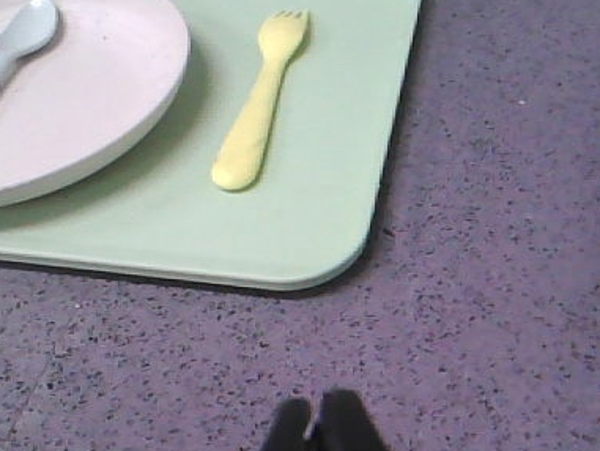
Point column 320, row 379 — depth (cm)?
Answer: 29.3 centimeters
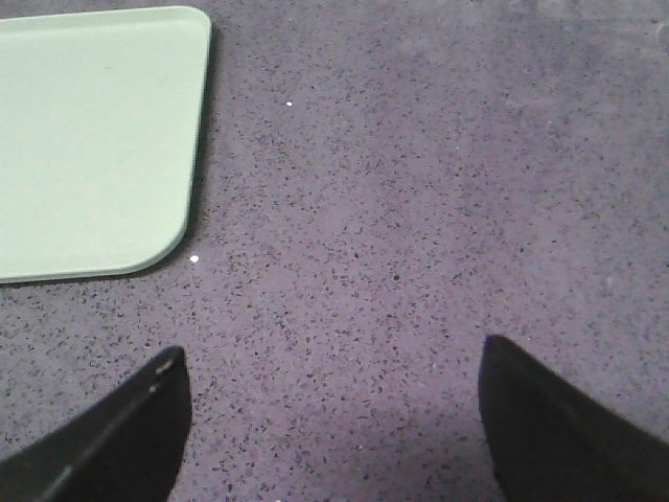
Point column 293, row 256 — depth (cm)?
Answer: 30.0 centimeters
